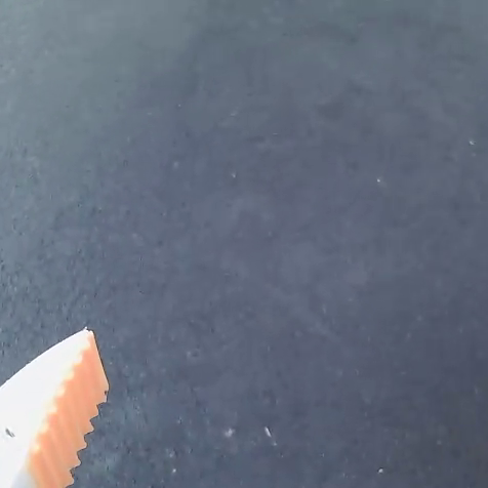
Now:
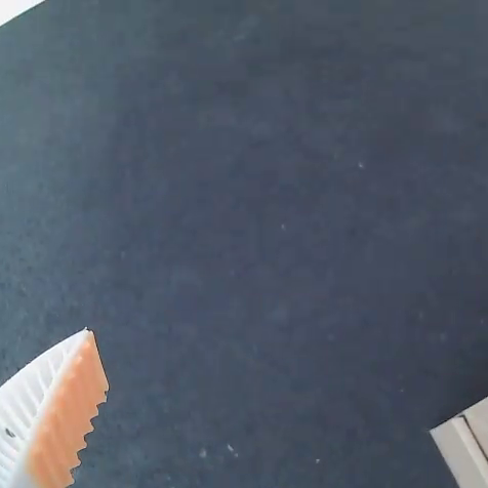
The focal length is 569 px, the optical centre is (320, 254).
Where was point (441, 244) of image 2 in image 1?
out of view
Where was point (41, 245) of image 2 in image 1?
[75, 134]
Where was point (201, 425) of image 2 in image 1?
[229, 391]
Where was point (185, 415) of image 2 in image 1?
[210, 373]
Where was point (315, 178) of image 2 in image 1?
[422, 143]
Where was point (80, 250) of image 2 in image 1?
[122, 149]
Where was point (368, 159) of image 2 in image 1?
[481, 141]
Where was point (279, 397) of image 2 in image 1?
[342, 376]
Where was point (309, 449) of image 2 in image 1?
[368, 451]
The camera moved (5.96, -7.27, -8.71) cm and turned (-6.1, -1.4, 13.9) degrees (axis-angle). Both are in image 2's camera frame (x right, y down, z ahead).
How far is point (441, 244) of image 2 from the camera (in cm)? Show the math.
In image 1: out of view, so can't triangulate
Estimated depth: about 43.4 cm
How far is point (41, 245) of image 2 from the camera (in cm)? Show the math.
In image 1: (75, 134)
Lens distortion: too large to triangulate
Estimated depth: about 44.7 cm
